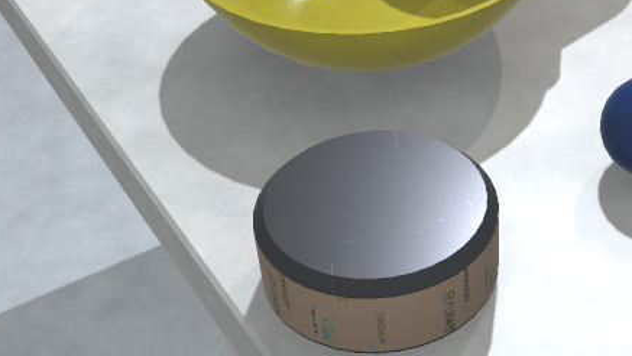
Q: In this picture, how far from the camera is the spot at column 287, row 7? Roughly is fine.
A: 55 cm
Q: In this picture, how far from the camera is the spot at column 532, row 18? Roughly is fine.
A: 54 cm
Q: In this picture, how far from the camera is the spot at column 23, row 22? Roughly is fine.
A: 58 cm
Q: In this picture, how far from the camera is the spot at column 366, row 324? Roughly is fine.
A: 38 cm
